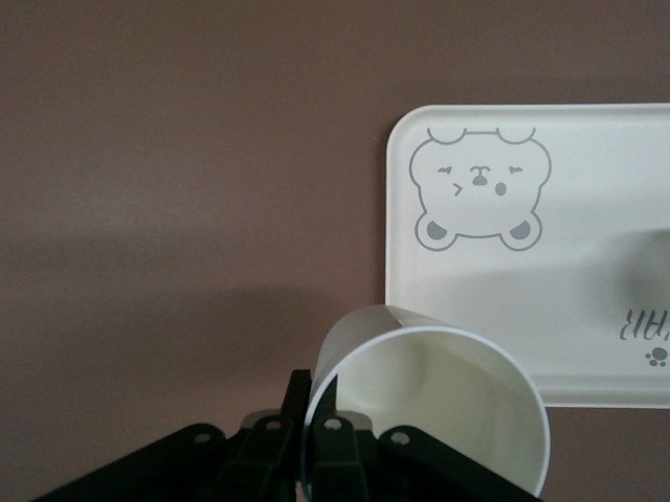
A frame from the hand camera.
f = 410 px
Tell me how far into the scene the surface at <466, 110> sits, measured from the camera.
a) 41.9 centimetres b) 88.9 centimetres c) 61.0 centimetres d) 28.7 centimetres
d

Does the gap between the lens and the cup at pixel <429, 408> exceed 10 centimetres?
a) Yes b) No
a

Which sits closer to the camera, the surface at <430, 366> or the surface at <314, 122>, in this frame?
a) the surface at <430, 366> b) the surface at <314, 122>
a

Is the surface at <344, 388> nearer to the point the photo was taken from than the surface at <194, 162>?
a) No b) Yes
b

